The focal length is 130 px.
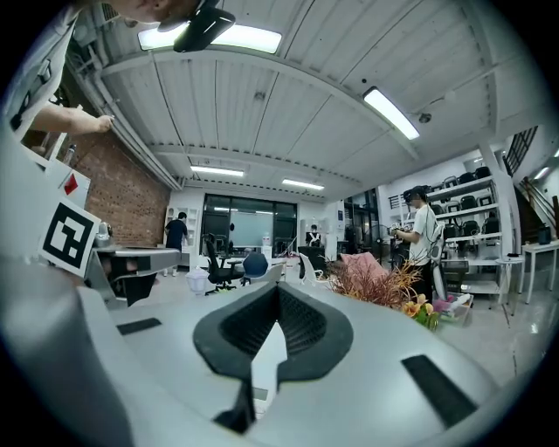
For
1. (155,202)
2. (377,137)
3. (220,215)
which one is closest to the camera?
(377,137)

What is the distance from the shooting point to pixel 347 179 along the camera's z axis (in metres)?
3.394

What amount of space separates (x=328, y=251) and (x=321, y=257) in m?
2.703

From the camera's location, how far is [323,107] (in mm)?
1444

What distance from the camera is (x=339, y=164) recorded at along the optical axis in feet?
9.166

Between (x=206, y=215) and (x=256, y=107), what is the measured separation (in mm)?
3537

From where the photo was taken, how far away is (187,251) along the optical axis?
3.237 m

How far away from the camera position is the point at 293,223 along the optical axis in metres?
4.791

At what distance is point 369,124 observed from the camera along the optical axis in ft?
5.097

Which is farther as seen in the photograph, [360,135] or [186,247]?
[186,247]

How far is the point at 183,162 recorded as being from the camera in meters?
2.774

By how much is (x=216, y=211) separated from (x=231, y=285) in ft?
8.727

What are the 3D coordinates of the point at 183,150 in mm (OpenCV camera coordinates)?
(-1852, -1377, 2095)

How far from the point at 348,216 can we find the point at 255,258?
4309 mm

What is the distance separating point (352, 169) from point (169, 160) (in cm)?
459.1

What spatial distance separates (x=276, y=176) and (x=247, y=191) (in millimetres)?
1253

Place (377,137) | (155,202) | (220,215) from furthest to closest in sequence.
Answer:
(220,215) → (155,202) → (377,137)

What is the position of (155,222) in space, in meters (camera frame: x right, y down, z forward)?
(-3.348, 0.044, 2.861)

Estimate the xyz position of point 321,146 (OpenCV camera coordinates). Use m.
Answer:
(0.831, -1.419, 2.262)

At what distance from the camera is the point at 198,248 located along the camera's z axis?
384.5cm

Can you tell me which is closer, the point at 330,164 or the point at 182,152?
the point at 182,152

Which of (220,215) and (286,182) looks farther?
(220,215)

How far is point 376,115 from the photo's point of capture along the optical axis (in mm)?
1208
